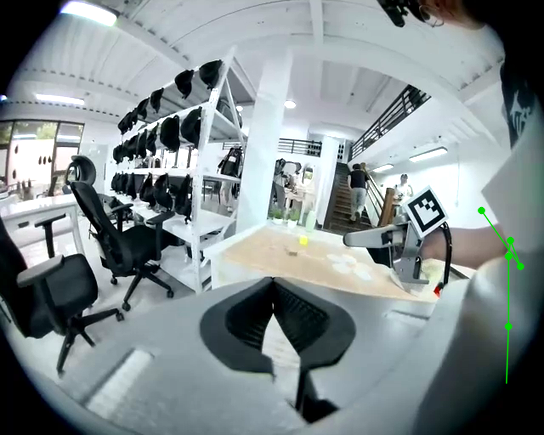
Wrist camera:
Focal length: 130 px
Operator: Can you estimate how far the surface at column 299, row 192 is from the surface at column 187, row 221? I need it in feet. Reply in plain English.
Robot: About 9 ft apart.
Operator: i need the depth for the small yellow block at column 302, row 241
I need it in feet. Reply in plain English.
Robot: Maybe 2 ft.
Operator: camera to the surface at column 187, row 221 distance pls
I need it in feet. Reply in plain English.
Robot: 2 ft, roughly.
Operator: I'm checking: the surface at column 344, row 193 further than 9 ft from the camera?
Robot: yes
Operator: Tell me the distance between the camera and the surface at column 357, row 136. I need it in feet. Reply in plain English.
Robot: The surface at column 357, row 136 sits about 16 ft away.
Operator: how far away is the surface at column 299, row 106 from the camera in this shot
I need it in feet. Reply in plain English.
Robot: Approximately 16 ft.
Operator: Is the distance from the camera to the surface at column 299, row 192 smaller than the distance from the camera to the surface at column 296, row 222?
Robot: no
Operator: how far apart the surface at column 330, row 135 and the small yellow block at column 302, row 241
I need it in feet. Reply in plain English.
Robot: Roughly 23 ft in a straight line.
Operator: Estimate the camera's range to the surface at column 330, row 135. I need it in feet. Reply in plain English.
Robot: Approximately 18 ft.
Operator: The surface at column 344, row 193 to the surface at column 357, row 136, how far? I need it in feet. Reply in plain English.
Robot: That's roughly 12 ft.
